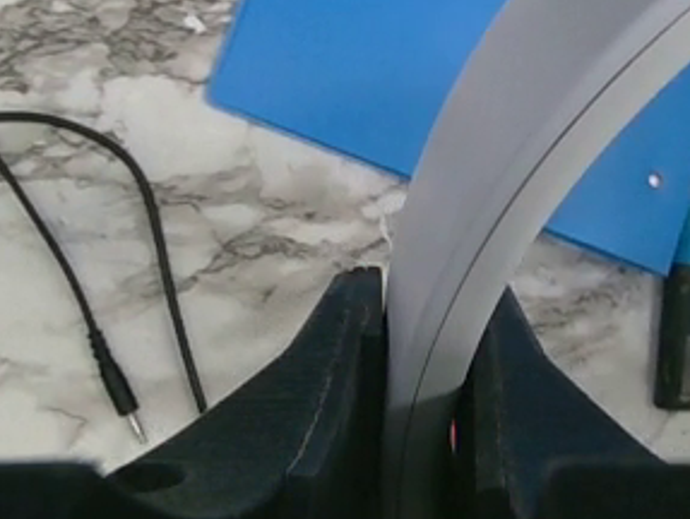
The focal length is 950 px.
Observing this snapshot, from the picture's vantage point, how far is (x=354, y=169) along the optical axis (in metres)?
0.406

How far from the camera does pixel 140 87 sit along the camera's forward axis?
0.376m

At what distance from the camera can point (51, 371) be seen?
375mm

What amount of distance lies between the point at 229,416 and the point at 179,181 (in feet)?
0.982

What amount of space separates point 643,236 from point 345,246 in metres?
0.141

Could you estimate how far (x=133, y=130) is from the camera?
1.237 ft

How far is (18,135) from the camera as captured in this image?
0.365 m

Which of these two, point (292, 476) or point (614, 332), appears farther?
point (614, 332)

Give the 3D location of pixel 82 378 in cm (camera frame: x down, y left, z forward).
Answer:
(4.4, 9.8, 37.8)

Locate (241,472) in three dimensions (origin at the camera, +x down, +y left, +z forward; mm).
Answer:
(16, 8, 77)

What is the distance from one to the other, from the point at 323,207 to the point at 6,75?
0.131 metres

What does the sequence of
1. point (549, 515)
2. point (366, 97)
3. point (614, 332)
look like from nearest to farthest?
point (549, 515) → point (366, 97) → point (614, 332)

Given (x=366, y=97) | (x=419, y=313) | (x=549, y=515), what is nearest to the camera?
(x=549, y=515)

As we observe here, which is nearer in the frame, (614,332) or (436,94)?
(436,94)

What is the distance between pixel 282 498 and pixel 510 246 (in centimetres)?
3.3

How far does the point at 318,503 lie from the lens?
76 millimetres

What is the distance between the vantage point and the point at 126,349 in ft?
1.254

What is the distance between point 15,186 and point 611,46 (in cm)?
31.7

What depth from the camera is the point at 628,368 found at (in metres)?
0.456

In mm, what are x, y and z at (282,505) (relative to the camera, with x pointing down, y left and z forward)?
(17, 4, 67)

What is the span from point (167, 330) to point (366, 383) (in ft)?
0.952

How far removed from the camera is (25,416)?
0.373 meters
